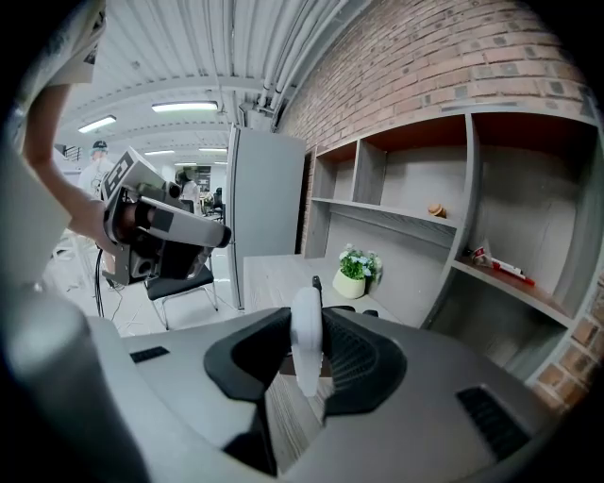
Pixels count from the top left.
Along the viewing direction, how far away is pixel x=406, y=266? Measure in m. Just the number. 0.387
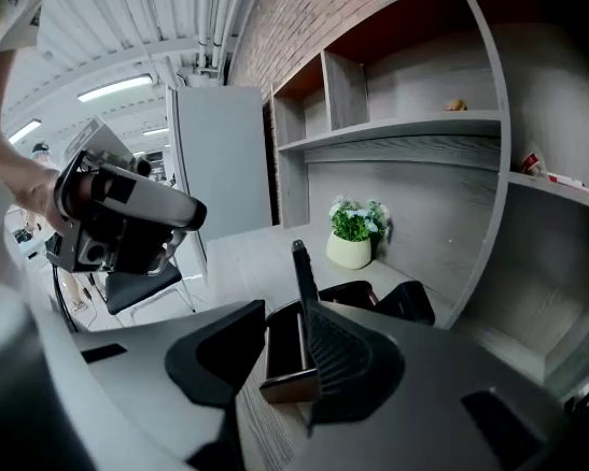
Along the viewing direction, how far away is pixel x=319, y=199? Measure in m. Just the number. 0.642
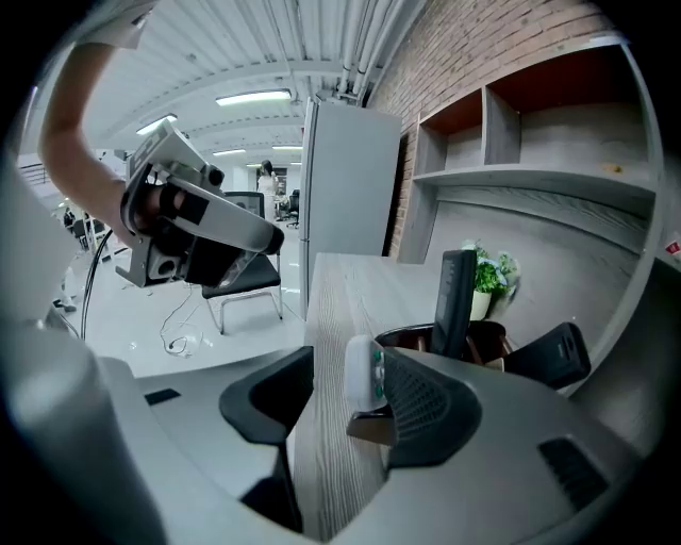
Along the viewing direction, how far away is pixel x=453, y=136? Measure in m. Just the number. 0.420
